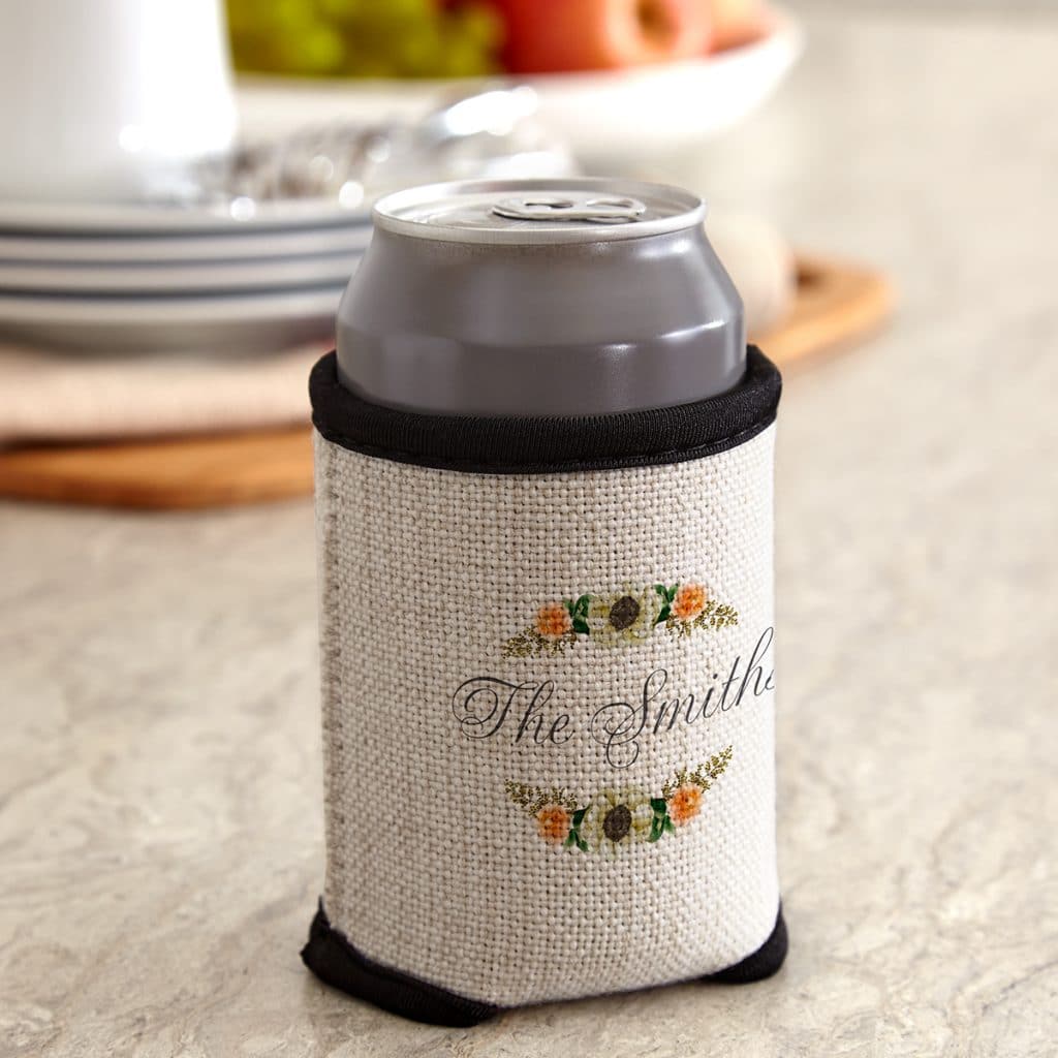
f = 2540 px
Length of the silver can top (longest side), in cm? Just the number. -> 5.4
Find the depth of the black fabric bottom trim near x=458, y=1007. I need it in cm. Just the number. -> 43.7
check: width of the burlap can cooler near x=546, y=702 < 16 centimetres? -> Yes
